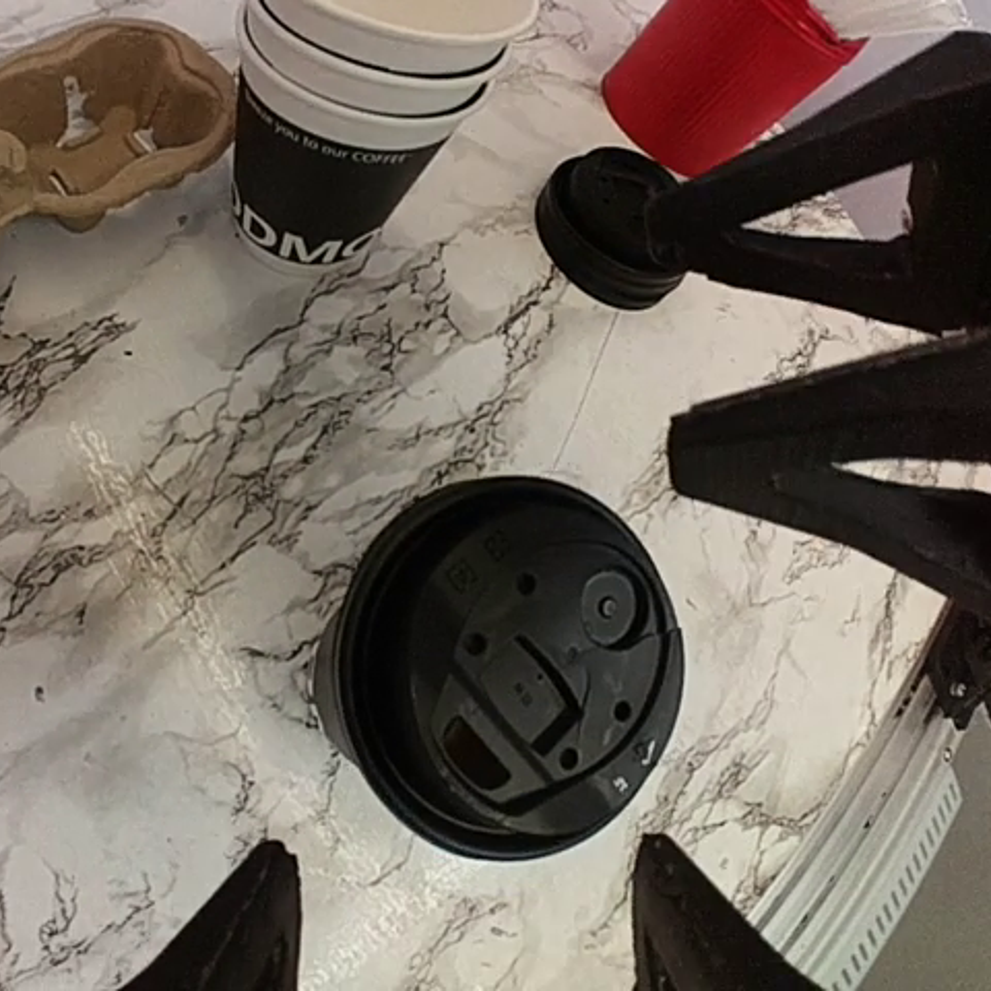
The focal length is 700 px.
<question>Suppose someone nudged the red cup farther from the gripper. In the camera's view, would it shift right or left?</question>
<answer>right</answer>
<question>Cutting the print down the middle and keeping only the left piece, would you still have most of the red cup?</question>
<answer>no</answer>
